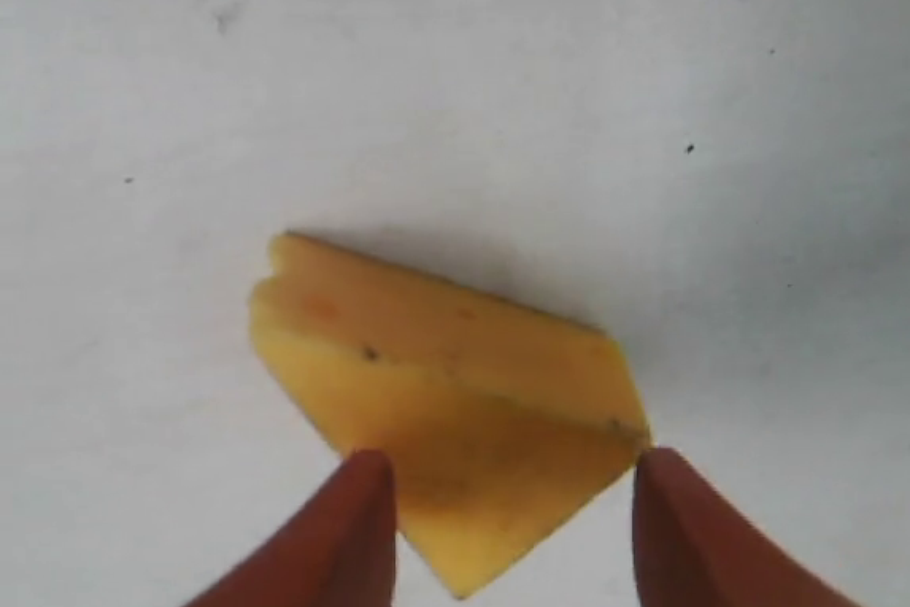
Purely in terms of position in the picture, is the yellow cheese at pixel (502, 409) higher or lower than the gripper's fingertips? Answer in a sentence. In the picture, the yellow cheese at pixel (502, 409) appears higher than the gripper's fingertips.
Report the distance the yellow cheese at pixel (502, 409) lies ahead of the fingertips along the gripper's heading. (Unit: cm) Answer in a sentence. The forward distance from the fingertips along the gripper's axis to the yellow cheese at pixel (502, 409) is 0.9 cm.
